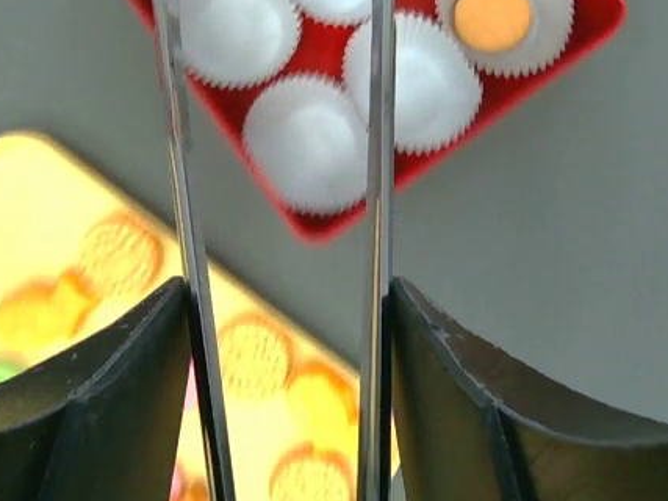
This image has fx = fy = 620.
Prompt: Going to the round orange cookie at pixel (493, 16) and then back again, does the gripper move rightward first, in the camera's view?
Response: Yes

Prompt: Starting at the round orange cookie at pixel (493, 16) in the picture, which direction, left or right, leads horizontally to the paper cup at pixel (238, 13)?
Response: Left

